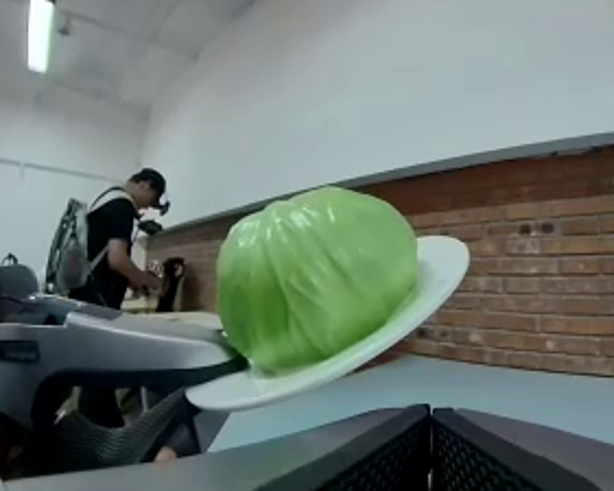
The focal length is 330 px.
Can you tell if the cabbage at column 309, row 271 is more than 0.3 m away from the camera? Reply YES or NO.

NO

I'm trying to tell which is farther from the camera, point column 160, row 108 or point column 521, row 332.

point column 160, row 108

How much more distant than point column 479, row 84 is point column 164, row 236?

approximately 2.55 m

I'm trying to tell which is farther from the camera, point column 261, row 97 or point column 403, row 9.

point column 261, row 97

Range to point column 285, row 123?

approximately 1.61 m

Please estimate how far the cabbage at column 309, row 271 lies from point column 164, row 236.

approximately 3.54 m

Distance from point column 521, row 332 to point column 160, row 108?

approximately 4.22 m

